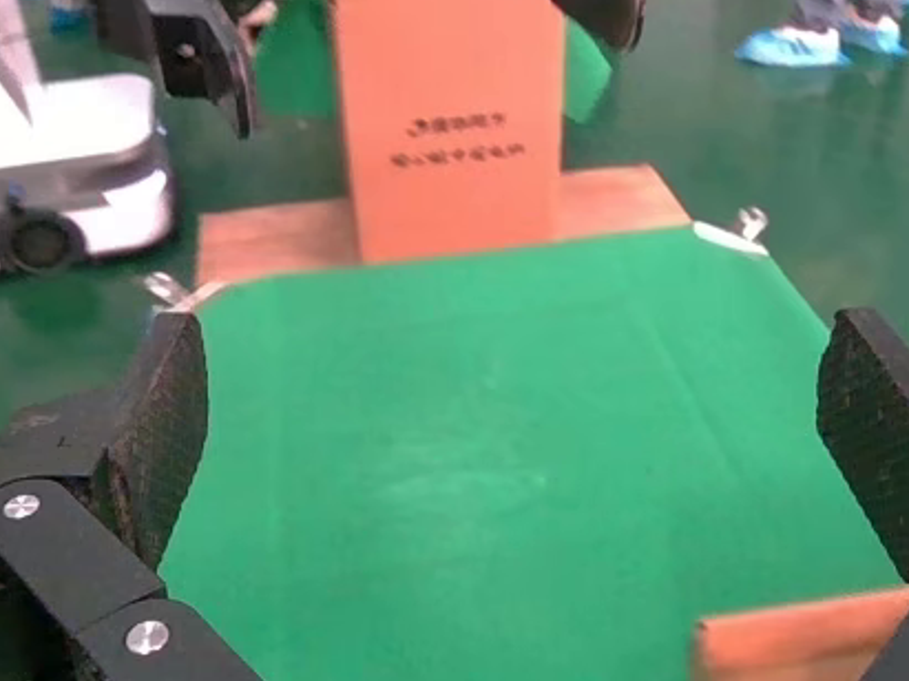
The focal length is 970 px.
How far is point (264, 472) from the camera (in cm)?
74.1
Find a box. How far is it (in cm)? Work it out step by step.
Location: (447, 40)
Opposite edges: (344, 120), (562, 99)
Size in the image = √((562 − 344)² + (120 − 99)²) = 219 px
Actual size ≈ 37.5 cm
Depth = focal length × actual size / size in the image = 970 × 37.5 / 219 = 166.1 cm
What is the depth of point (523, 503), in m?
0.705
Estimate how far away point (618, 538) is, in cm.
67.3
